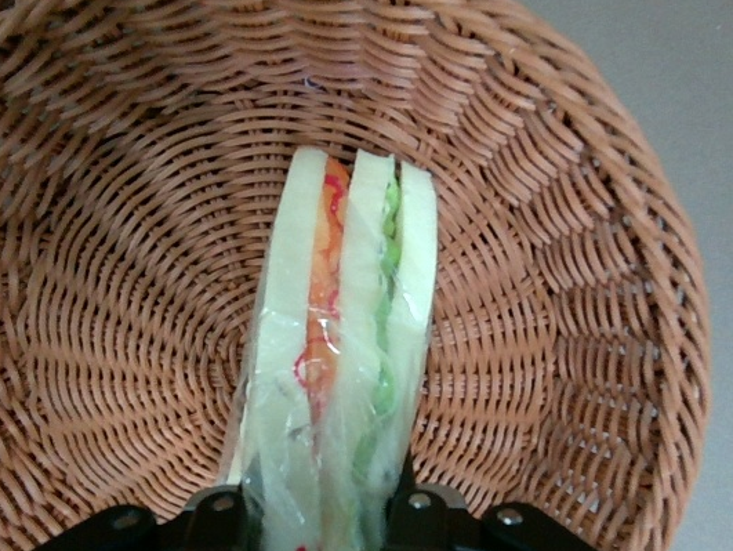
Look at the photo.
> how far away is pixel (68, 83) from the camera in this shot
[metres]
0.179
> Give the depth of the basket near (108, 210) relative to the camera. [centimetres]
20.8
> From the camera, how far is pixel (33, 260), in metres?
0.216
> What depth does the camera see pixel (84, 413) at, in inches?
8.9
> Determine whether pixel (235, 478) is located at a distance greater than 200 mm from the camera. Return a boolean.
false
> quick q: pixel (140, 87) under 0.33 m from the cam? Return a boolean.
true
